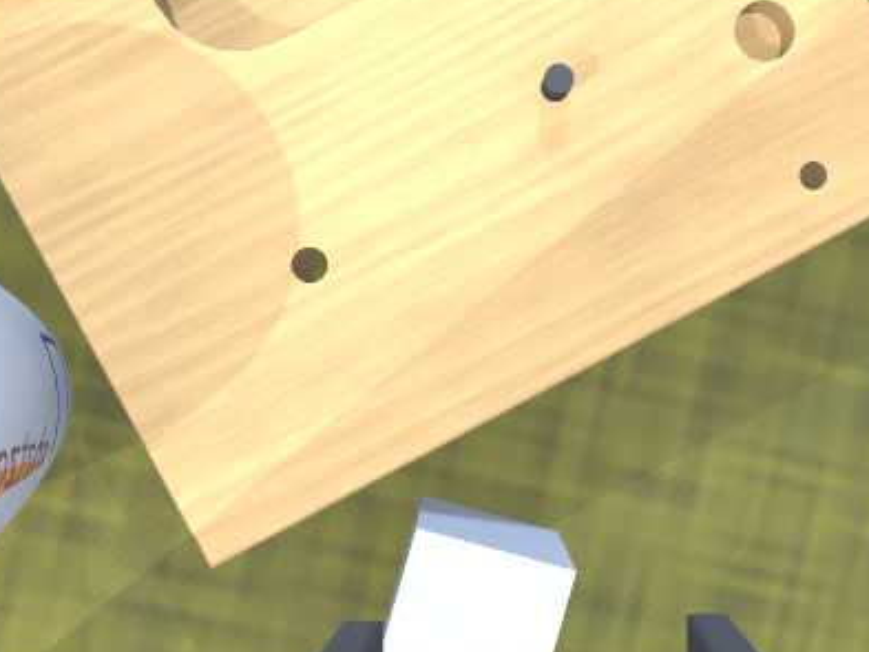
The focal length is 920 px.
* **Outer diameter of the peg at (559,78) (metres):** 0.005 m
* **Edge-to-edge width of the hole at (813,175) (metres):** 0.005 m
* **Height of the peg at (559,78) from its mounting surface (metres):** 0.007 m
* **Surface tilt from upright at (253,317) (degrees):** 90°
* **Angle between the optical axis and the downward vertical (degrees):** 2°
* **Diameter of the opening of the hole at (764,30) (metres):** 0.011 m
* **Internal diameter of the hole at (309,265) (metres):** 0.007 m
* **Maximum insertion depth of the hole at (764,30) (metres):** 0.007 m
